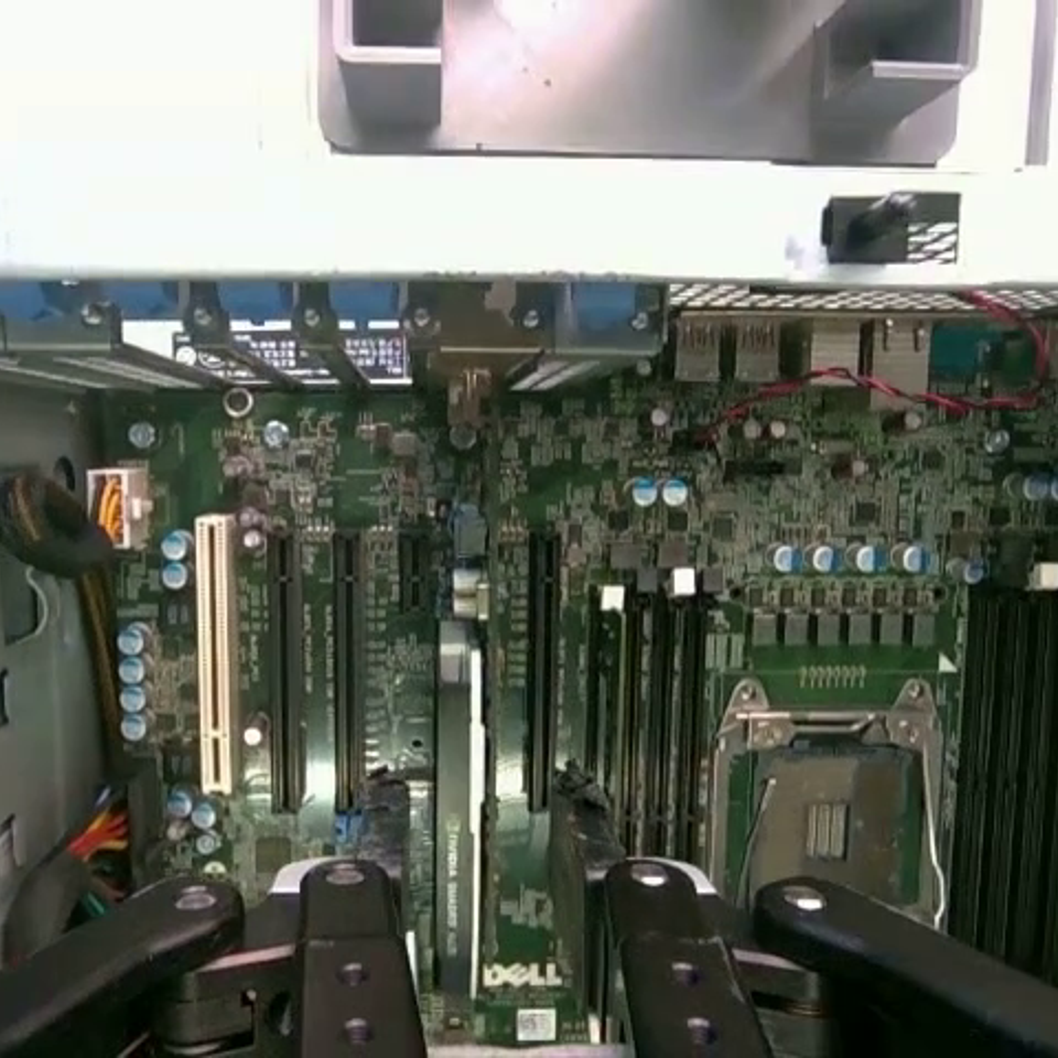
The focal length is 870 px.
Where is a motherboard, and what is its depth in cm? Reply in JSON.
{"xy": [408, 627], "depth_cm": 27.7}
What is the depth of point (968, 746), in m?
0.281
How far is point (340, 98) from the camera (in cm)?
27.4
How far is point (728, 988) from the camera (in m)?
0.081
